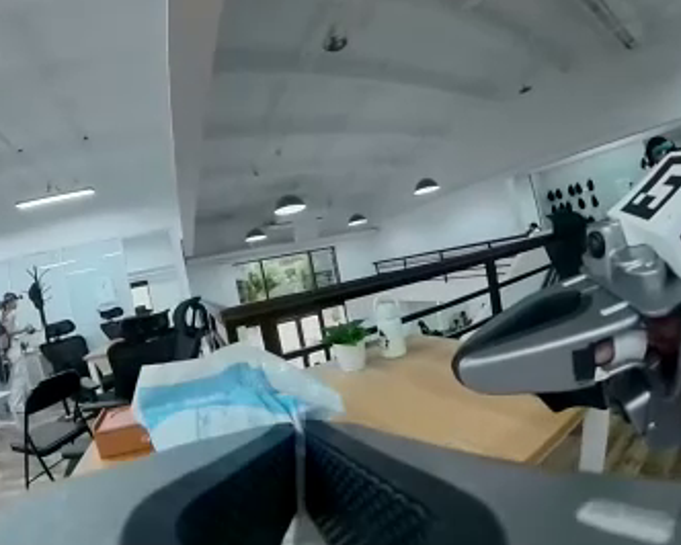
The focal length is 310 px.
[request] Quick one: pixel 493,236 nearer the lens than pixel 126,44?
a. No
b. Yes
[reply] a
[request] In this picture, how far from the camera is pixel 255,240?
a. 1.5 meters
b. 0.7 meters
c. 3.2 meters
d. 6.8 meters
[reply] d
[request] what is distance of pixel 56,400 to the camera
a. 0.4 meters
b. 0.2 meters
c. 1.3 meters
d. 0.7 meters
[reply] c
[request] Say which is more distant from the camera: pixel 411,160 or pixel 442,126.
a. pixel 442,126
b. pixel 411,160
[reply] b
